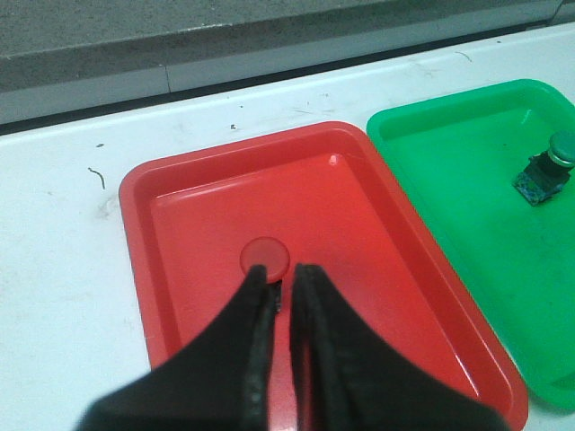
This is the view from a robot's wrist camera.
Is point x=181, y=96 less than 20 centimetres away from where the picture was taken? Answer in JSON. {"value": false}
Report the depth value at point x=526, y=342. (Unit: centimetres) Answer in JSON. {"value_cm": 38}
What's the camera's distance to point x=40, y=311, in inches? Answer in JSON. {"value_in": 15}
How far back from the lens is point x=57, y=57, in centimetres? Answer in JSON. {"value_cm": 43}
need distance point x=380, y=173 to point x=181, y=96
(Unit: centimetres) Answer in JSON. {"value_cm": 26}
